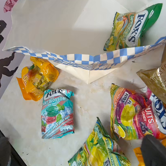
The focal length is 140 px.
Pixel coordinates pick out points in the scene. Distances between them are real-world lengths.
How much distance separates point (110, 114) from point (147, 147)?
299 mm

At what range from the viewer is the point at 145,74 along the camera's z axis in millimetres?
298

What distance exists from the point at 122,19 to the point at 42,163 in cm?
48.1

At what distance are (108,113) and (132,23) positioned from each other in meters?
0.24

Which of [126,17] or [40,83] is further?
[40,83]

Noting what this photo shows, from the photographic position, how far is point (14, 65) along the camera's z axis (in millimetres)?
739

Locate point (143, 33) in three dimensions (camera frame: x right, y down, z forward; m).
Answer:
(0.156, -0.123, 0.352)

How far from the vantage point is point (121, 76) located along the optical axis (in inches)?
16.16

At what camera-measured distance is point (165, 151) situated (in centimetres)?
8.2

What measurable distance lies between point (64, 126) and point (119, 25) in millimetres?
326

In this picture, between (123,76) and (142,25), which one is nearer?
(142,25)

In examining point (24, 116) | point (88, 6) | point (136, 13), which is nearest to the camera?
point (136, 13)

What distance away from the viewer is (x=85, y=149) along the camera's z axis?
1.167 ft

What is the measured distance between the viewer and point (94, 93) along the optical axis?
0.43 meters

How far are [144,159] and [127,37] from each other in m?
0.32

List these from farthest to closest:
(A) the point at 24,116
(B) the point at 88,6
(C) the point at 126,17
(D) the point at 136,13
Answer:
(A) the point at 24,116 → (B) the point at 88,6 → (C) the point at 126,17 → (D) the point at 136,13

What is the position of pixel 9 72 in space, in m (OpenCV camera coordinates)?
(-0.405, -0.059, 0.726)

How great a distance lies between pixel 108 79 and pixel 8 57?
562 millimetres

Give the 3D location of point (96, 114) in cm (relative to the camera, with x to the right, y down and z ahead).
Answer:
(3.7, 8.1, 41.1)

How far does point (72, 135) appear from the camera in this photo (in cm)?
42.5

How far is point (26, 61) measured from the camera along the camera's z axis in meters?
0.67

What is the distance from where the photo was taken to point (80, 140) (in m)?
0.41

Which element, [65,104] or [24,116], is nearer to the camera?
[65,104]
